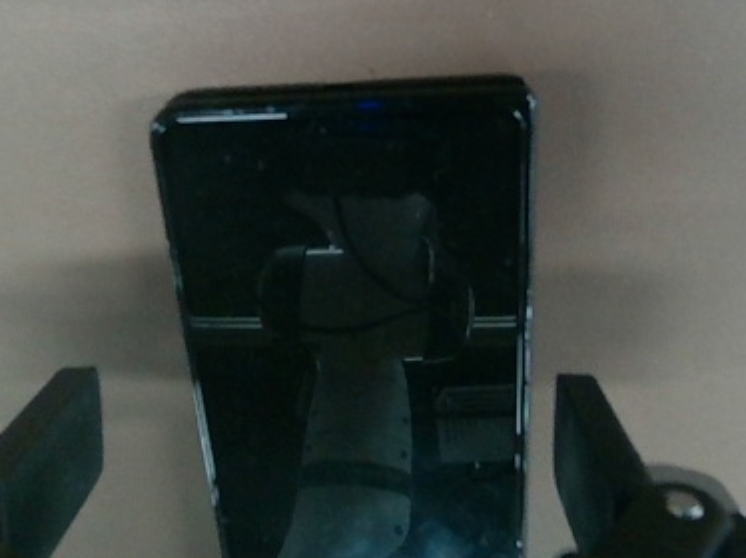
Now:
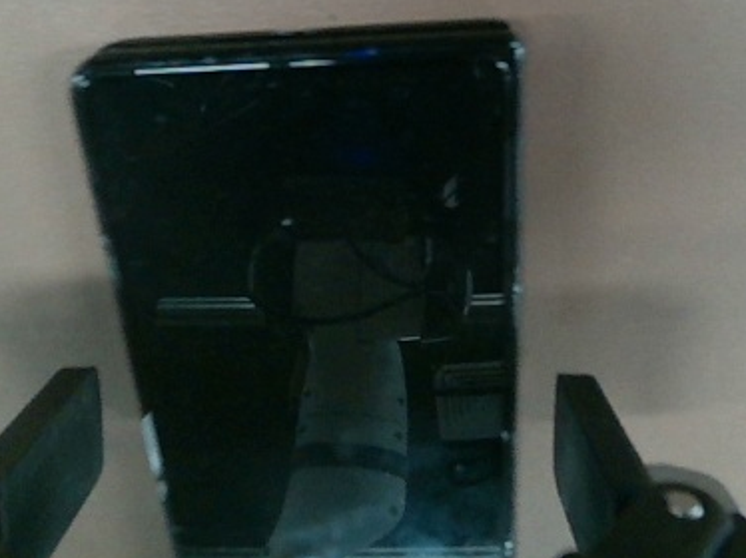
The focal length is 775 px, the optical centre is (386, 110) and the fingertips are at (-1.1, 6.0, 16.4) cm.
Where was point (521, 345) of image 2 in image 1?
[529, 353]
